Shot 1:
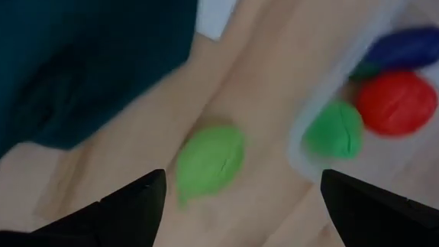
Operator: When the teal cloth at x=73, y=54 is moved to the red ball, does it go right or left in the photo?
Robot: Right.
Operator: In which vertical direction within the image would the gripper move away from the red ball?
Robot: Down.
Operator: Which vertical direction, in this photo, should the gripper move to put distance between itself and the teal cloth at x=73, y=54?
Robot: Down.
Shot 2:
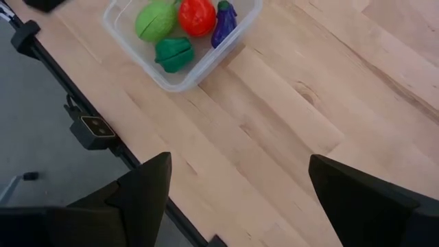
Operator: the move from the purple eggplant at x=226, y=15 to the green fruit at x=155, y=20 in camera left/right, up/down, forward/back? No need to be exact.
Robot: Left by 10 cm, down by 1 cm, forward by 0 cm.
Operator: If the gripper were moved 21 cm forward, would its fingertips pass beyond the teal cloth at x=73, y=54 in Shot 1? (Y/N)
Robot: Y.
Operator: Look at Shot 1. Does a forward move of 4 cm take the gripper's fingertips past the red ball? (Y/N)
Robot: N.
